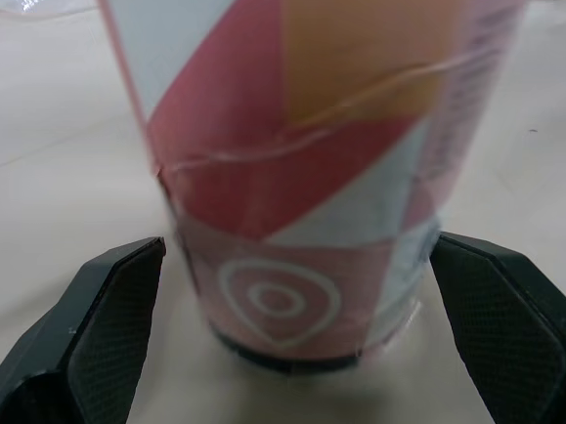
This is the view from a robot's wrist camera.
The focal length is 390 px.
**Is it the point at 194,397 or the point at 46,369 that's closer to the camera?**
The point at 46,369

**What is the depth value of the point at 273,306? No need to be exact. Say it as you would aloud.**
Seven centimetres

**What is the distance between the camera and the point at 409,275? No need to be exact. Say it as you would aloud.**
Eight centimetres

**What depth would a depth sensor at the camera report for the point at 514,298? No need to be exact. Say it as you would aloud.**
Seven centimetres

